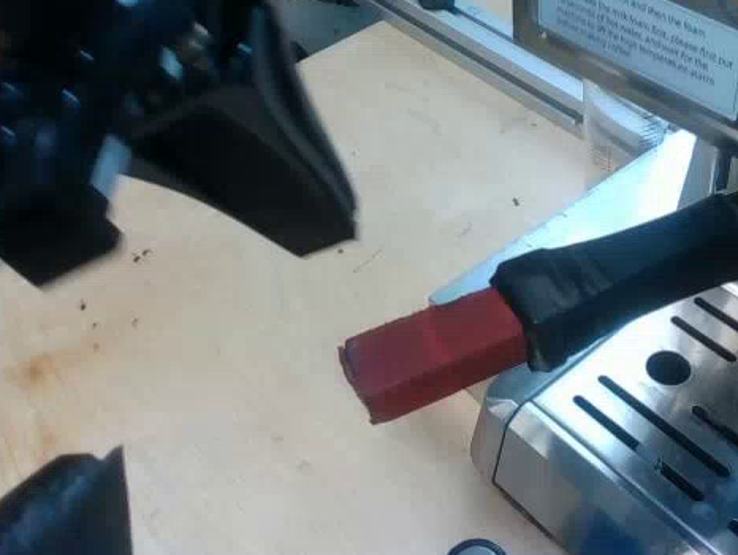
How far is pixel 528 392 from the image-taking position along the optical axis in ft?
1.36

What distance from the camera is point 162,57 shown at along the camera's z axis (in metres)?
0.20

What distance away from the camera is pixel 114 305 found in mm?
564

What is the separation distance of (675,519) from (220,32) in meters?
0.25

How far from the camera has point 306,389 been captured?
503mm

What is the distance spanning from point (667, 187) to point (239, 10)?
328 millimetres

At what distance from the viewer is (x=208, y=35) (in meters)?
0.22

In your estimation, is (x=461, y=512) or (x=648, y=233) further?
(x=461, y=512)

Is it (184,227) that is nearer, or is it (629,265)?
(629,265)

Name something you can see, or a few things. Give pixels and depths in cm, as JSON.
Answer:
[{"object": "handle", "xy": [640, 268], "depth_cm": 26.7}, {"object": "slotted drip tray", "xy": [664, 411], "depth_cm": 39.8}, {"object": "desk", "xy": [220, 419], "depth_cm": 49.7}]

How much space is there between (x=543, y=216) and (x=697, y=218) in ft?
0.98

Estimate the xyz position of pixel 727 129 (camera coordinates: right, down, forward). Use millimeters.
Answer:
(92, -38, 246)

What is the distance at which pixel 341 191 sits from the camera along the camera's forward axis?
262 mm

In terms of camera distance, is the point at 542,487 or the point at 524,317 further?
the point at 542,487

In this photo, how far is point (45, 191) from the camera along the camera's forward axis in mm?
172

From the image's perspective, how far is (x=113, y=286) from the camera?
0.57 metres

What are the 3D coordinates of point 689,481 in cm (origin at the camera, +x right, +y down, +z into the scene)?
(12.6, 8.0, 37.5)

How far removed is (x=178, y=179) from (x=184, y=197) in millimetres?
382
